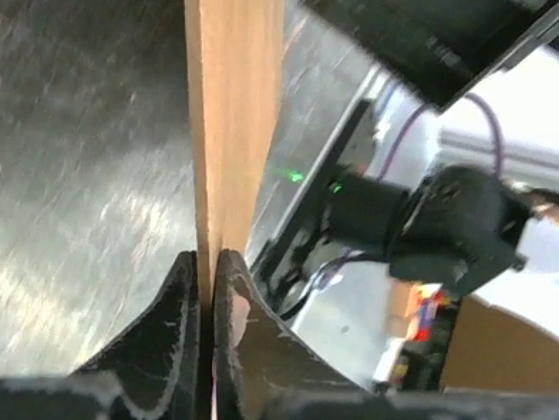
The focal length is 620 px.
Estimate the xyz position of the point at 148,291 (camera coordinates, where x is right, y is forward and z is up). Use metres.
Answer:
(-0.073, 0.336, -0.045)

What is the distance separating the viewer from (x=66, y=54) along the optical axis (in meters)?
0.233

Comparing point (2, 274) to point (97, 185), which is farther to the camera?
point (97, 185)

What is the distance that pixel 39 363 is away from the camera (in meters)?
0.272

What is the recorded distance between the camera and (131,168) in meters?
0.291

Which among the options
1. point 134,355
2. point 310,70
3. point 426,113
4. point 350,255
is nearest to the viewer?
point 134,355

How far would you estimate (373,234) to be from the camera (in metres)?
0.487

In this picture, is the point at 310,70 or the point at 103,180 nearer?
the point at 103,180

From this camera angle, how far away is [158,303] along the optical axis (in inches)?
4.06

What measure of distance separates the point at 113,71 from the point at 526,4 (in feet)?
0.556

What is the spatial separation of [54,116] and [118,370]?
0.183 m

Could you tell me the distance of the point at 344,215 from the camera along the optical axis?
0.496m

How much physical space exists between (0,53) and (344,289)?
498 millimetres

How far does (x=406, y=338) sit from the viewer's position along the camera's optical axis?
0.872 metres

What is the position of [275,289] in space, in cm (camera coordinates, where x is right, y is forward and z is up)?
(-0.5, 47.4, -6.0)

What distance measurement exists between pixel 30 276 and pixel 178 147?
0.107 metres

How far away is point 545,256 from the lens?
17.63 inches

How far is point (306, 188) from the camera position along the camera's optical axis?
495mm

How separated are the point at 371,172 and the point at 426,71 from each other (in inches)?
13.37

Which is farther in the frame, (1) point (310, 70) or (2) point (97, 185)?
(1) point (310, 70)

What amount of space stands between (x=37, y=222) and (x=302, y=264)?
283 mm

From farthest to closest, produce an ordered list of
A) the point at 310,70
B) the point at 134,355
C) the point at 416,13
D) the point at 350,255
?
the point at 350,255 > the point at 310,70 > the point at 416,13 > the point at 134,355

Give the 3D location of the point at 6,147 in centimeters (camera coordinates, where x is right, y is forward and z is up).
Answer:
(-10.2, 22.0, 2.3)
